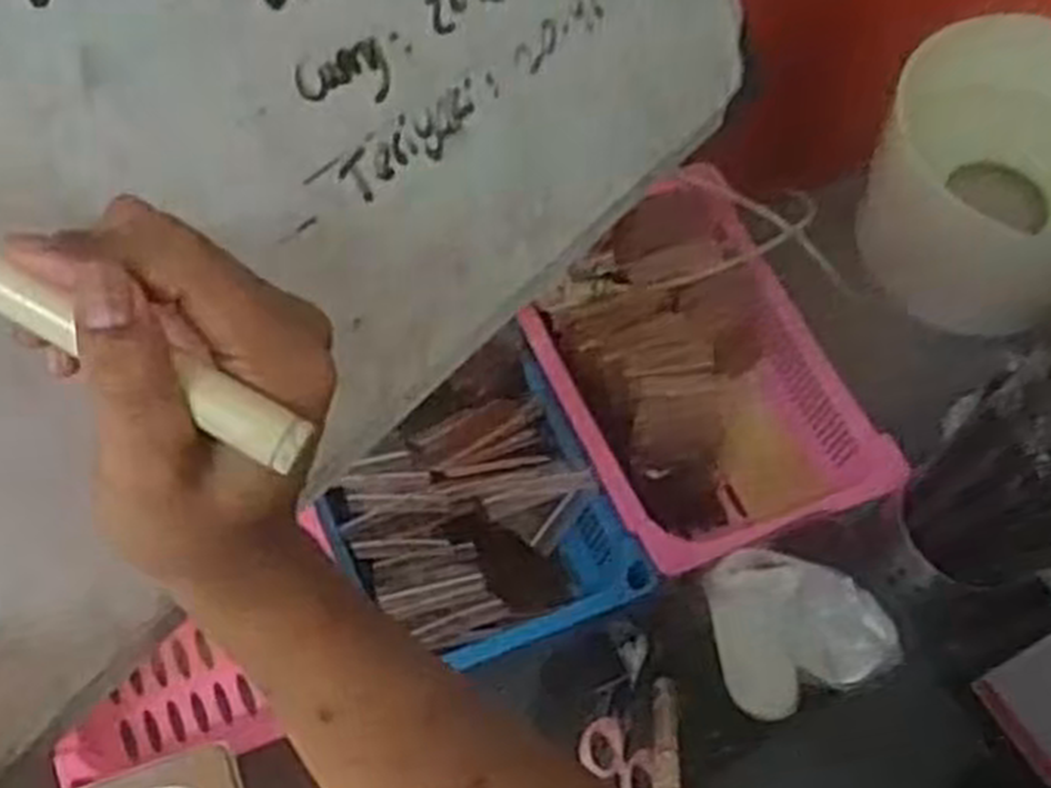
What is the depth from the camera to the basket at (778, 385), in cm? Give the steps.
Edge pixels: (653, 183), (861, 505)
Physical size across the line of sight ~ 27.9 cm
Size in pixels = sqrt((861 - 653)**2 + (505 - 183)**2) = 383 px
Focal length ~ 1120 px
Depth = focal length * physical size / size in pixels = 1120 * 27.9 / 383 = 81.6 cm
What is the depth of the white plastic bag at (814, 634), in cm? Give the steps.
Edge pixels: (727, 692), (892, 619)
Physical size across the line of sight ~ 11.4 cm
Size in pixels = sqrt((892 - 727)**2 + (692 - 619)**2) = 180 px
Depth = focal length * physical size / size in pixels = 1120 * 11.4 / 180 = 70.9 cm
